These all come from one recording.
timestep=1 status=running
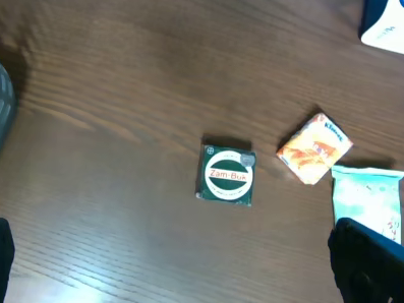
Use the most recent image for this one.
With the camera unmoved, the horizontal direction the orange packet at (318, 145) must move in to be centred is left.
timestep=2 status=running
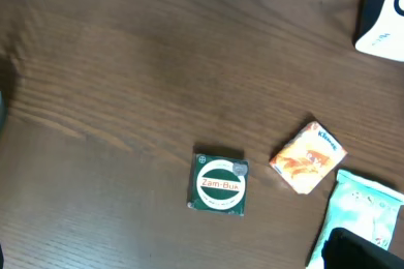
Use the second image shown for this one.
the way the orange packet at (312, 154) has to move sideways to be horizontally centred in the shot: left.
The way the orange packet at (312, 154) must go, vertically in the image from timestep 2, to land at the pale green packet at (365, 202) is down.
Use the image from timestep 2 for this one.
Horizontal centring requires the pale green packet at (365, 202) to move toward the left.
